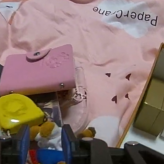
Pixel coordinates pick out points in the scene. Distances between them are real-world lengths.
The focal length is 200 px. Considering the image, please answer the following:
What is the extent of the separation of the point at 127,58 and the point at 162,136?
7.17 inches

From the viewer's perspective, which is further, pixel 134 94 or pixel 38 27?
pixel 38 27

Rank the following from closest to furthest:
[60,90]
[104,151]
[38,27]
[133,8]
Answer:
[104,151]
[60,90]
[38,27]
[133,8]

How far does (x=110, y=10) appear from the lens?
20.22 inches

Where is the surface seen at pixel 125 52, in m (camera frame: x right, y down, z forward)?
(0.094, -0.062, 0.435)

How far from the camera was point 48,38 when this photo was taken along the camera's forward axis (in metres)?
0.406

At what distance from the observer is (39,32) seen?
401 mm

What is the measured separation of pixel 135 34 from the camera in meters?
0.481

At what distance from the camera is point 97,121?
0.287 metres

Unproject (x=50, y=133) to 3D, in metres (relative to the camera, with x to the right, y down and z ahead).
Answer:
(-0.032, 0.053, 0.208)

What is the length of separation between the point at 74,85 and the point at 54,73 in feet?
0.103

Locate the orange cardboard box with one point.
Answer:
(141, 98)

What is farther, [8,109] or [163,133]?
[163,133]

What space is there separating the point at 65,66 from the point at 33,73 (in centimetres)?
4.5

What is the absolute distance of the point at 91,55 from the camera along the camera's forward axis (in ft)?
1.340

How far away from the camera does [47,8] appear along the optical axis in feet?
1.450

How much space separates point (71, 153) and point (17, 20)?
365 millimetres

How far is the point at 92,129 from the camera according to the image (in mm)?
251
